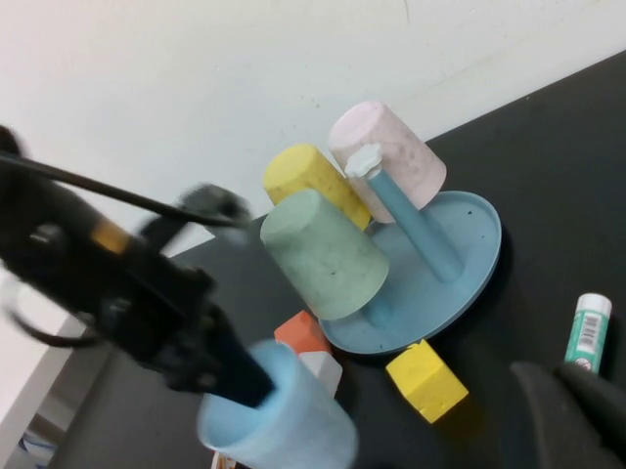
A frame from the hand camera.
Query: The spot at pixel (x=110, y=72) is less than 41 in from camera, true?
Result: Yes
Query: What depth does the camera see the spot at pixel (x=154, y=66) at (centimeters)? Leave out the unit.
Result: 66.7
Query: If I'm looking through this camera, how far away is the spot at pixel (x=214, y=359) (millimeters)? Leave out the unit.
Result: 328
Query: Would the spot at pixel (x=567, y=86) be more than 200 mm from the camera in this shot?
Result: Yes
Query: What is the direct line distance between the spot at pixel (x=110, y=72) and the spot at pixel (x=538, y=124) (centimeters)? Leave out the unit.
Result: 46.9
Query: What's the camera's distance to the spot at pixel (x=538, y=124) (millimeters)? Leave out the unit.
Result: 542
